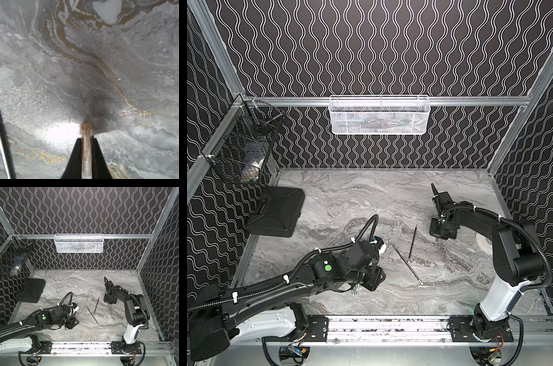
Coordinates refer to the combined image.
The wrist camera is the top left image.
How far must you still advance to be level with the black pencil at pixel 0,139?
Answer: 1.1 cm
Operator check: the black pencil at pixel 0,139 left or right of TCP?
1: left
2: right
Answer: 1
